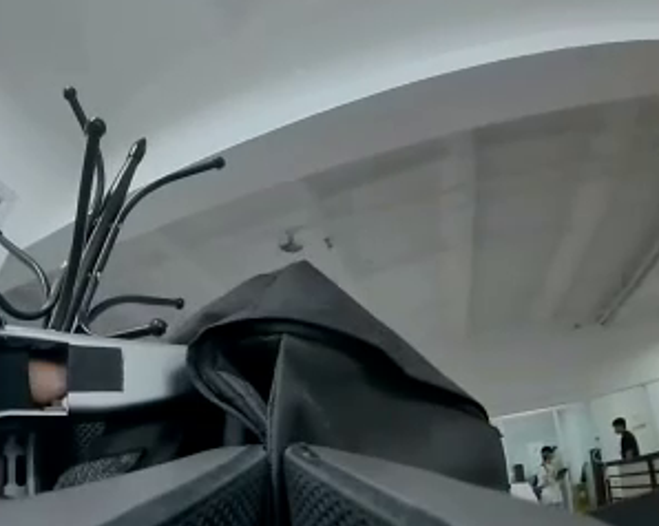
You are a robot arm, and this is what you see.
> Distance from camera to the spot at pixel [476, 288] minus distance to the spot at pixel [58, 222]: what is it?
by 3.06m
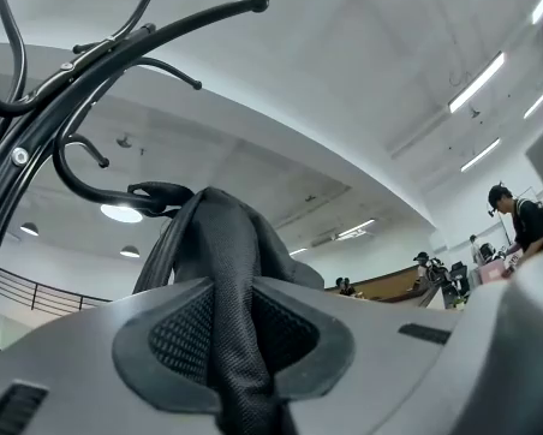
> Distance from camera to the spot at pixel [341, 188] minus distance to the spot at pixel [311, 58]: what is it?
by 2.60m
